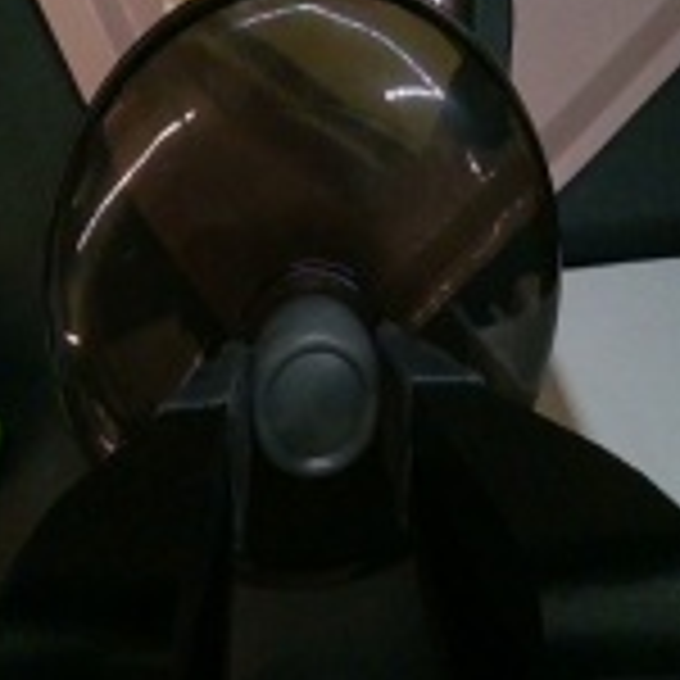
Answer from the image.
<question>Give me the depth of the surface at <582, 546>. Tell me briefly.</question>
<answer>3.0 in.</answer>
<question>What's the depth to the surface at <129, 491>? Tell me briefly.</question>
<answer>I'd estimate 3.5 in.</answer>
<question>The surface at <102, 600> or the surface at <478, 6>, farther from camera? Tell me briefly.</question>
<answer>The surface at <478, 6>, I'd say.</answer>
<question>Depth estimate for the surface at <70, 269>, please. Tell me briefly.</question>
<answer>Roughly 5.4 in from the viewpoint.</answer>
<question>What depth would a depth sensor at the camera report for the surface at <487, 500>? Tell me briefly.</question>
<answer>It's about 3.4 in away.</answer>
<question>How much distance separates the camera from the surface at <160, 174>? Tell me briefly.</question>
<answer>Maybe 5.3 in.</answer>
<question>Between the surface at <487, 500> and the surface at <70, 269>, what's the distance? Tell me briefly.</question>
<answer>Around 3.6 in, point to point.</answer>
